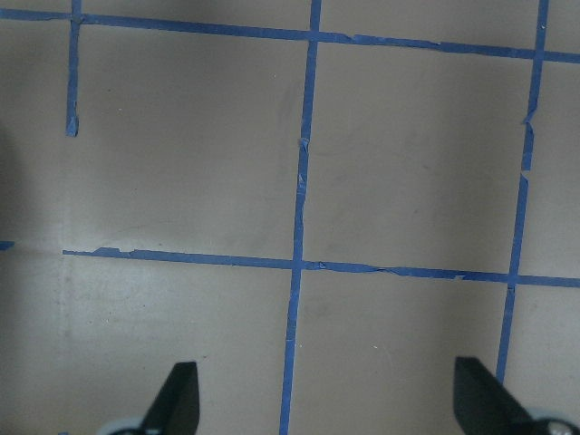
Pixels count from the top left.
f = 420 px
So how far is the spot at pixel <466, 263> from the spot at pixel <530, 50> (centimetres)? 23.3 cm
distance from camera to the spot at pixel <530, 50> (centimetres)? 43.4 cm
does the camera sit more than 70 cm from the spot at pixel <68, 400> no
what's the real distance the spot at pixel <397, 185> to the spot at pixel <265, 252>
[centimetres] 15.8 cm
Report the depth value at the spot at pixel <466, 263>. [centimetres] 45.4 cm
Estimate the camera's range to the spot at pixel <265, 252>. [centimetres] 44.8 cm
